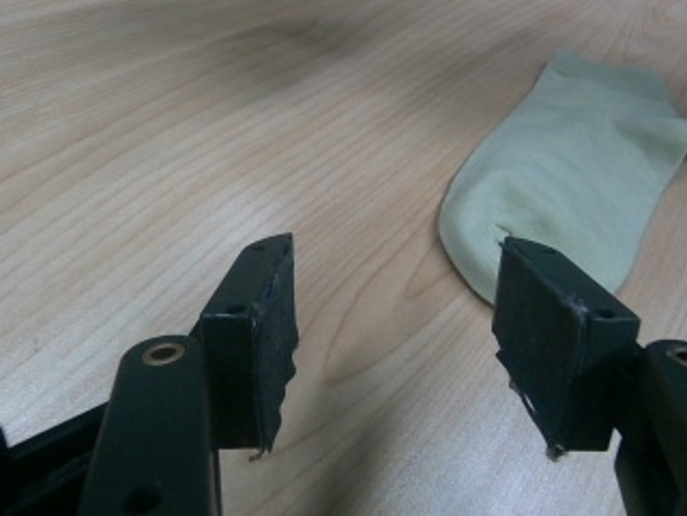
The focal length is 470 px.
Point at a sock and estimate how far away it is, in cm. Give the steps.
Location: (561, 181)
Edge pixels: (496, 131), (641, 239)
Apparent size = √((641 - 496)² + (239 - 131)²) = 181 px
True size ≈ 7.5 cm
Depth = focal length · true size / apparent size = 470 · 7.5 / 181 = 19.5 cm
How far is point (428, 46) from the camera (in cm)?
24.8
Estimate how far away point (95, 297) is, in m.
0.13
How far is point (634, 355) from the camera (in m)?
0.07
